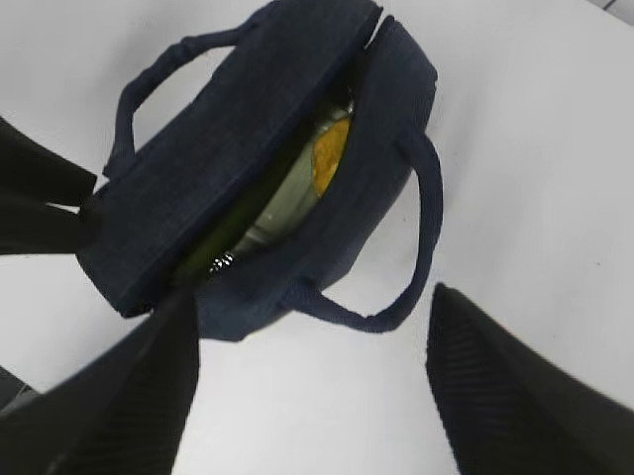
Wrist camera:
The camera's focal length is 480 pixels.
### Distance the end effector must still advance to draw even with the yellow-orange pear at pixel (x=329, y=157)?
14.2 cm ahead.

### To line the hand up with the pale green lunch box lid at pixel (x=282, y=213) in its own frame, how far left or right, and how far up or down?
Move the gripper 1.4 cm left and 2.6 cm down.

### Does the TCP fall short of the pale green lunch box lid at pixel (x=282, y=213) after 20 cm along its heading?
No

